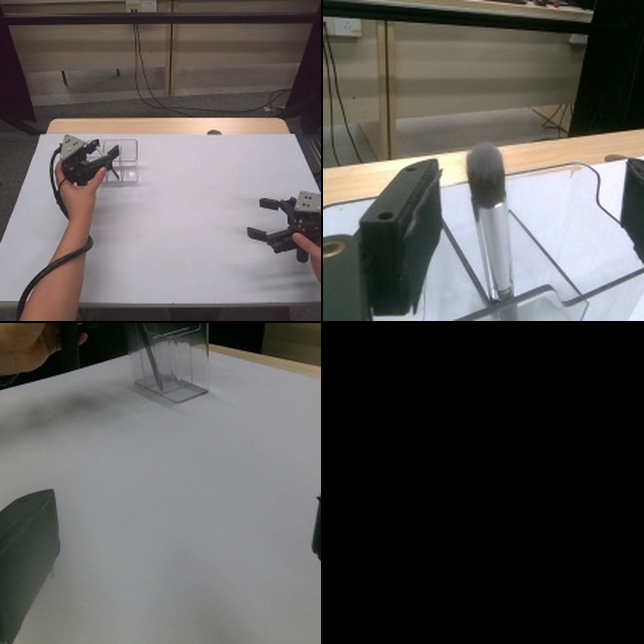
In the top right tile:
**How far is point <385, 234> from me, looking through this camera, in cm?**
7.0 cm

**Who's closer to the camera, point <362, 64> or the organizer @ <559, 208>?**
The organizer @ <559, 208>

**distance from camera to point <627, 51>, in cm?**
140.6 cm

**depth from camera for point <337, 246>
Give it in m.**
0.068 m

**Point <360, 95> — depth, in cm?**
134.3 cm

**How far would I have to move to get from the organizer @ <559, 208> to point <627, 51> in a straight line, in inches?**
56.8 in

